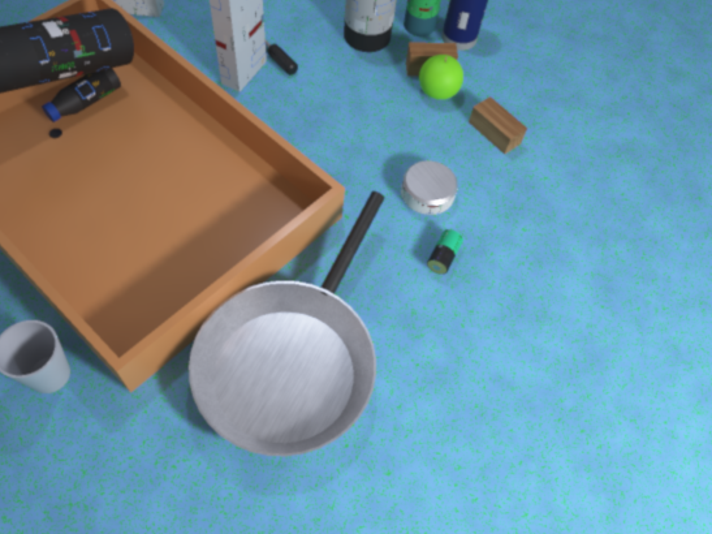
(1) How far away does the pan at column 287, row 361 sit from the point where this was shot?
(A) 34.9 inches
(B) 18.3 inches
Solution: A
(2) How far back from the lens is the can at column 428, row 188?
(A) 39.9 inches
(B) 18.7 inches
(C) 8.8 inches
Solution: A
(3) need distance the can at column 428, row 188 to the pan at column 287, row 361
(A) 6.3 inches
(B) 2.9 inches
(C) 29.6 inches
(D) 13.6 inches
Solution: D
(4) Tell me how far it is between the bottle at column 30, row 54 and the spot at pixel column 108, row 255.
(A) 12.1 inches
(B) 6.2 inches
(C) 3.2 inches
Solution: A
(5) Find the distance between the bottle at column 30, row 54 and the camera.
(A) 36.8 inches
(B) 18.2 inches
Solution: A
